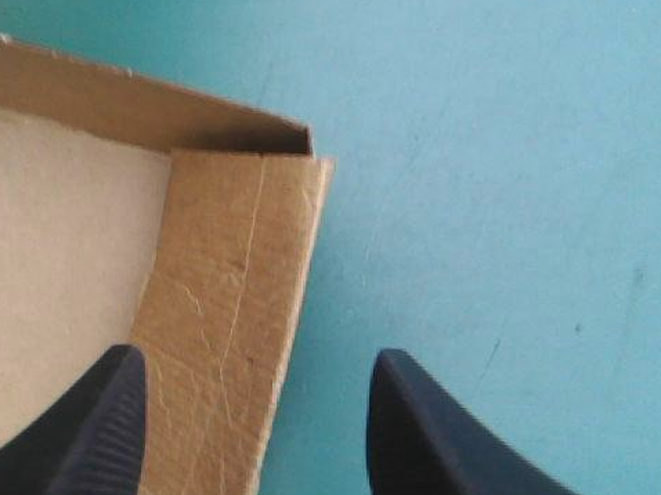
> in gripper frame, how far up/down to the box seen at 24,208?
Shift 4.0 centimeters down.
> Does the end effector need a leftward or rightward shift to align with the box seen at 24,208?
Left for the box seen at 24,208.
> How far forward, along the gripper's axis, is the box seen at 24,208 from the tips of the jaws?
20.8 centimeters ahead.
